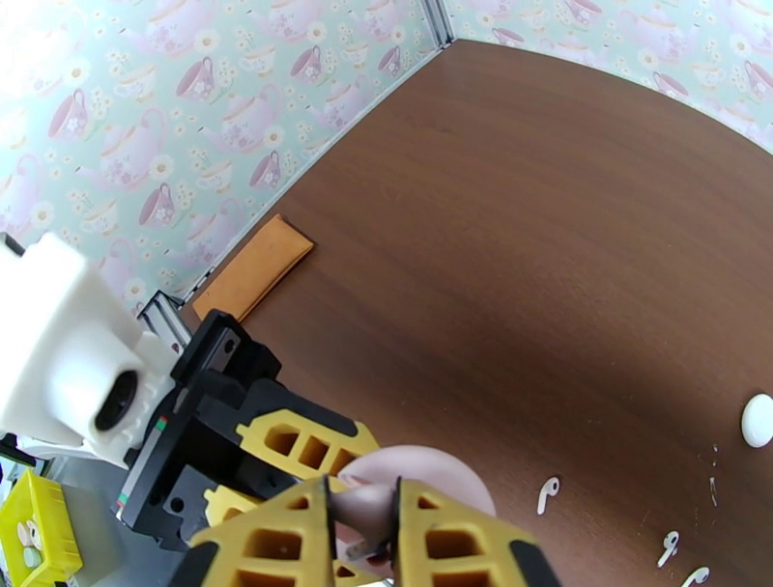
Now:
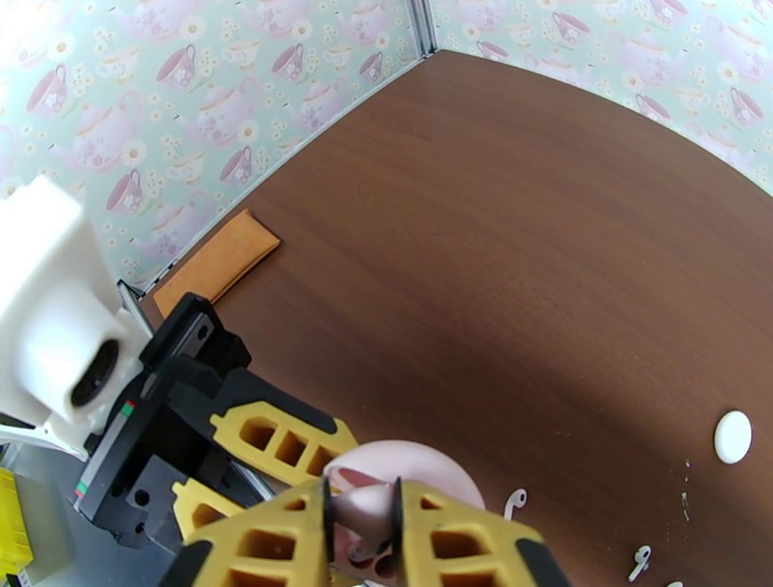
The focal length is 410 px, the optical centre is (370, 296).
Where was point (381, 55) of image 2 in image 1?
[398, 49]
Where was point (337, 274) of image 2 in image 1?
[371, 274]
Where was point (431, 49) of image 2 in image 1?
[448, 39]
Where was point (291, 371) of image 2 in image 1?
[331, 371]
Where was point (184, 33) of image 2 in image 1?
[198, 46]
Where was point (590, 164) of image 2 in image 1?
[613, 148]
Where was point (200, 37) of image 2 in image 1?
[215, 48]
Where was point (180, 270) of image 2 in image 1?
[217, 278]
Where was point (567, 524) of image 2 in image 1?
[599, 511]
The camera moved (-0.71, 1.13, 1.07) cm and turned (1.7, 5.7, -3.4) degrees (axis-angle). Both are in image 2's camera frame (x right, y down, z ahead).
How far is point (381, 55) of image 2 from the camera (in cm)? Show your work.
In image 1: (398, 49)
Lens distortion: too large to triangulate
Depth by eye: about 68.1 cm
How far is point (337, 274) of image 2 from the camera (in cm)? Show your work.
In image 1: (371, 274)
Lens distortion: small
With the camera's turn undone = (371, 274) rotated by (-1.7, -5.7, 3.4) degrees = (331, 285)
Shift in y = 285 - 274 = 11 px
Pixels from centre = 285 - 296 = -11 px
Depth = (focal length * move down - pixels from centre * move ahead) / shift = (410 * 1.13 - (-11) * 1.07) / 11 = (463.3 - (-11.77)) / 11 = 475.07 / 11 = 43.2 cm
